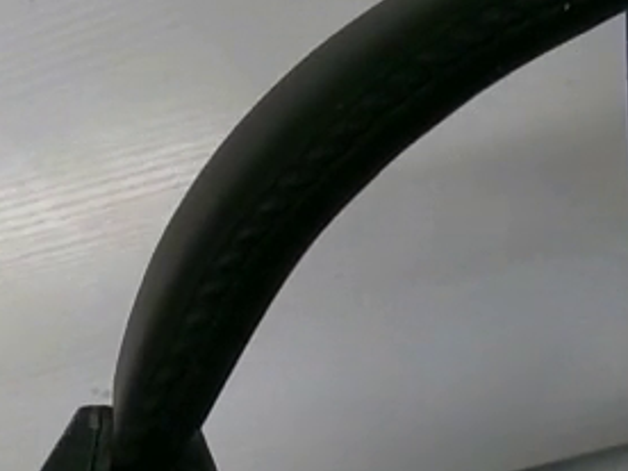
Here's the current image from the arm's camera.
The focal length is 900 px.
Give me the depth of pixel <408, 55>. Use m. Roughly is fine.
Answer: about 0.10 meters
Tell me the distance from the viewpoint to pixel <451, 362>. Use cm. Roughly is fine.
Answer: about 41 centimeters
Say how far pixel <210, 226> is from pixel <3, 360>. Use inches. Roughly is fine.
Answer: about 13 inches
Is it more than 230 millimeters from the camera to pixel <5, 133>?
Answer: yes
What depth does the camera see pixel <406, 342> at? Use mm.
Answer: about 409 millimeters
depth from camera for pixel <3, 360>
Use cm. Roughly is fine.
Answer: about 40 centimeters
